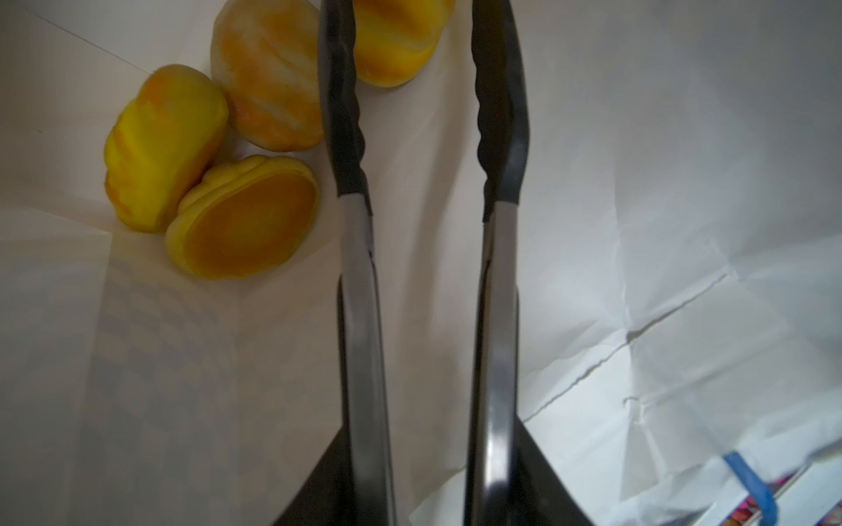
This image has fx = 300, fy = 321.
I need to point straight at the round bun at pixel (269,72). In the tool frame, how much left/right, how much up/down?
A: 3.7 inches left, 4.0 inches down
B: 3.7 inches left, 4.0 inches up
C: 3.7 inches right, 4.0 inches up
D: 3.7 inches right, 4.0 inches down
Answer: B
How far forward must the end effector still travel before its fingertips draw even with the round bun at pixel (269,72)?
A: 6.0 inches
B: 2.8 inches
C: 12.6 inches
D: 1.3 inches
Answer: A
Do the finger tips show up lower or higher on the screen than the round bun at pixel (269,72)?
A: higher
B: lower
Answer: B
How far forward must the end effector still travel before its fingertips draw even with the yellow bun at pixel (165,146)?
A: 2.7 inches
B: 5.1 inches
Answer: B
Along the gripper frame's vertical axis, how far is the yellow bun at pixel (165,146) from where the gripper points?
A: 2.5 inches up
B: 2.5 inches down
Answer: A
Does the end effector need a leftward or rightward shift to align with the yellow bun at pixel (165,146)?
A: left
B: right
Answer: A
